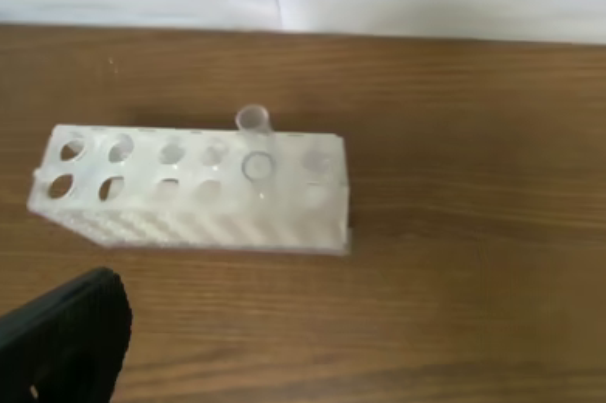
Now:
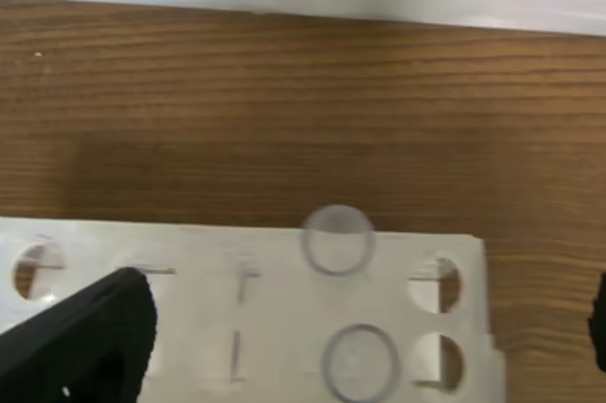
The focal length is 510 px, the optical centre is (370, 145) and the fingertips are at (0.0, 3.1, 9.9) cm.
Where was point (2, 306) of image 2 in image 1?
[104, 166]
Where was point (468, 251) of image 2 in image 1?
[335, 144]
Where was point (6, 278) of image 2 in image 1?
[106, 155]
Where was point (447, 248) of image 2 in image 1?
[323, 142]
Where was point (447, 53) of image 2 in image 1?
[369, 53]
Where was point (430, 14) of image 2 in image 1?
[359, 29]
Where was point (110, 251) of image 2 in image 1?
[155, 144]
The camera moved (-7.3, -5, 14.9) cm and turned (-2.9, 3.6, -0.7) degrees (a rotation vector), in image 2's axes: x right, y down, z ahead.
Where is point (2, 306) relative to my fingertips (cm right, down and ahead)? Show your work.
Same point in image 1: (104, 166)
Lens distortion: small
Corrected for the turn = (104, 166) rotated by (2.9, -3.6, 0.7) degrees = (62, 137)
Disparity in y = 137 - 306 = -169 px
Pixels from centre = 137 - 145 = -8 px
Depth = (focal length · move down - pixels from centre · move ahead) / disparity = (510 · (-5) - (-8) · 14.9) / (-169) = (-2550 - (-119.2)) / (-169) = -2430.8 / (-169) = 14.4 cm
Right of the camera = (x - centre x) · depth / focal length = (2 - 370) · 14.4 / 510 = -10.4 cm
Down from the camera = (y - centre y) · depth / focal length = (306 - 145) · 14.4 / 510 = 4.5 cm
Offset = (right, down, depth) - fingertips = (-10.4, 4.5, 14.4) - (0.0, 3.1, 9.9) = (-10.4, 1.4, 4.5) cm
Would the fingertips close on that exact spot? no
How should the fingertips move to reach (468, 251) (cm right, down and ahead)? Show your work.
Same point in image 1: (335, 144)
Lens distortion: small
Corrected for the turn = (335, 144) rotated by (2.9, -3.6, 0.7) degrees = (303, 117)
Disparity in x = 303 - 468 = -165 px
Pixels from centre = 303 - 370 = -67 px
Depth = (focal length · move right - pixels from centre · move ahead) / disparity = (510 · (-7.3) - (-67) · 14.9) / (-165) = (-3723 - (-998.3)) / (-165) = -2724.7 / (-165) = 16.5 cm
Right of the camera = (x - centre x) · depth / focal length = (468 - 370) · 16.5 / 510 = 3.2 cm
Down from the camera = (y - centre y) · depth / focal length = (251 - 145) · 16.5 / 510 = 3.4 cm
Offset = (right, down, depth) - fingertips = (3.2, 3.4, 16.5) - (0.0, 3.1, 9.9) = (3.2, 0.3, 6.6) cm
Would the fingertips close on that exact spot? no
